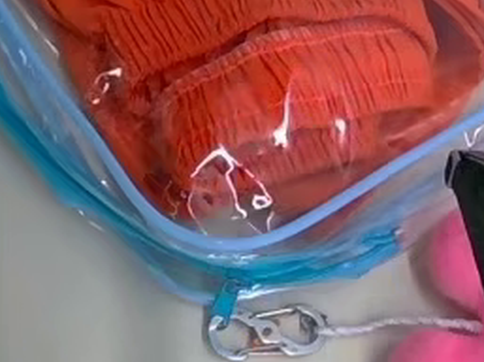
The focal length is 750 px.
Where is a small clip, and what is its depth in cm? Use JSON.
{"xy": [290, 330], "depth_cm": 21.5}
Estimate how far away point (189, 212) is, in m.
0.22
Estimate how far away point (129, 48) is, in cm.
23.3
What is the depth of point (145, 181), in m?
0.22
